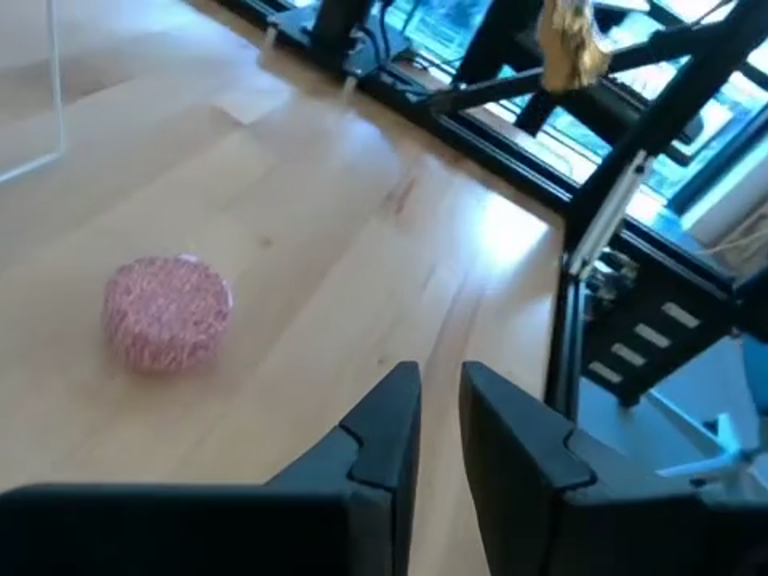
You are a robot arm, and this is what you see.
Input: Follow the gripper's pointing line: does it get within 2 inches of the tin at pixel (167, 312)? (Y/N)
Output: N
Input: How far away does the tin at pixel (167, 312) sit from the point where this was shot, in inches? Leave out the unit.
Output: 10
